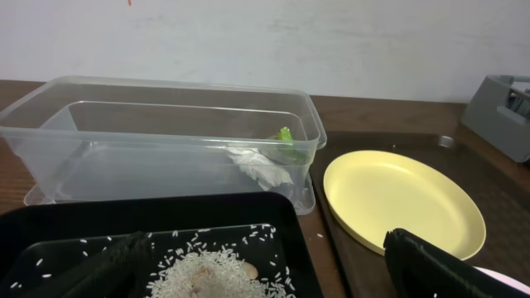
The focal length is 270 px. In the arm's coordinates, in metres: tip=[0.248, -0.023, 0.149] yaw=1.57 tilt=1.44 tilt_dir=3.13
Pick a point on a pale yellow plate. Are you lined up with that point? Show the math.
Pale yellow plate: at (389, 194)
Spot straight below the gripper: below the image
Offset right in the image ≈ 0.177 m
Offset up in the image ≈ 0.200 m
Image right, in the arm's axes = (cos(yaw), sin(yaw)) = (cos(1.57), sin(1.57)) = (0.001, 1.000)
Image up, in the arm's axes = (-sin(yaw), cos(yaw)) = (-1.000, 0.001)
Move = offset right * image right + offset up * image up = 0.177 * (0.001, 1.000) + 0.200 * (-1.000, 0.001) = (-0.200, 0.177) m
Goal = tip + move = (0.248, -0.023) + (-0.200, 0.177) = (0.048, 0.154) m
Distance to move = sqrt((-0.200)^2 + 0.177^2) = 0.267 m
Lined up (within 0.02 m)? 0.267 >= 0.02, so no
